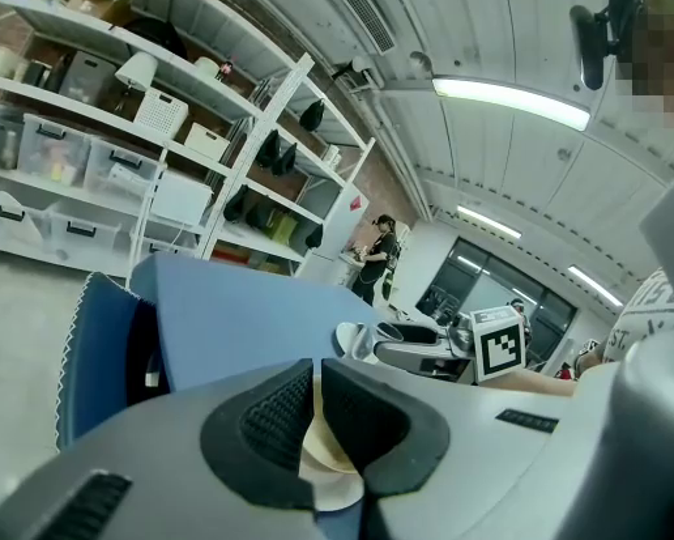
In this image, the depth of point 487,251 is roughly 424 cm.
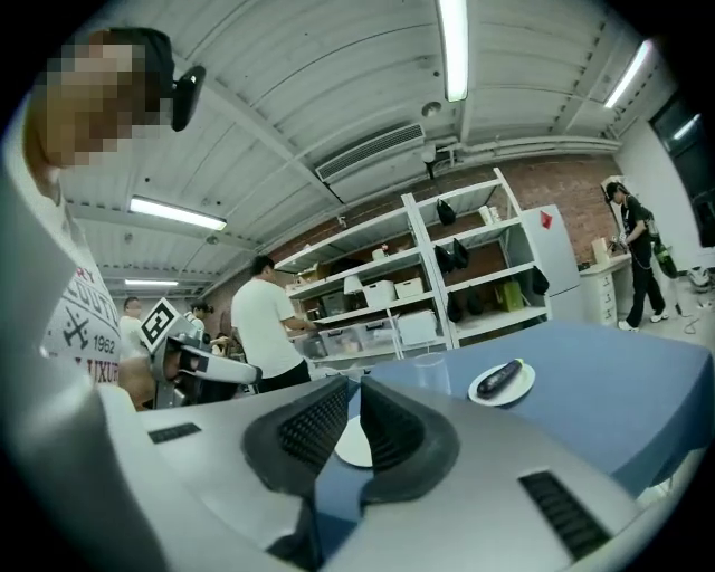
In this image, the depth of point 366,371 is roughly 151 cm.
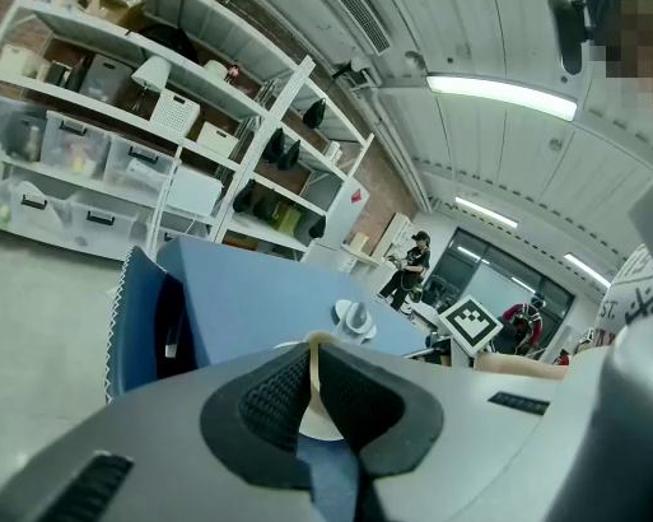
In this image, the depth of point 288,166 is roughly 132 cm.
